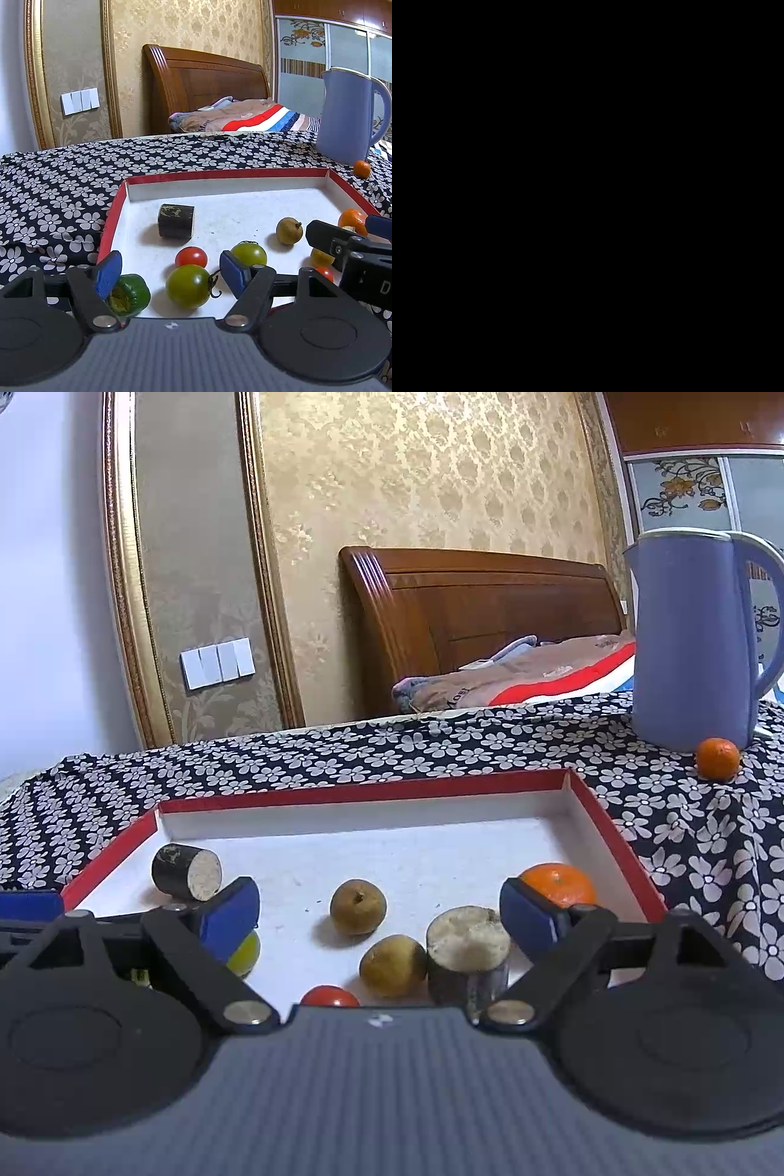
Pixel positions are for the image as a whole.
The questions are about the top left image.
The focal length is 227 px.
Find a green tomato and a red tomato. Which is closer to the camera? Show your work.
Green tomato: pixel (187, 285), depth ≈ 15.3 cm
Red tomato: pixel (191, 256), depth ≈ 18.3 cm
Depths: 15.3 < 18.3
Answer: green tomato
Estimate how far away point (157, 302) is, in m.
0.17
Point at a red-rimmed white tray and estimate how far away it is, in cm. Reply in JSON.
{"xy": [113, 217], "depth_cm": 22.3}
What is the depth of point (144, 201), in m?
0.29
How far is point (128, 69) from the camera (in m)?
1.00
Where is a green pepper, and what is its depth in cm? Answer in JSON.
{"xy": [131, 294], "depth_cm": 13.9}
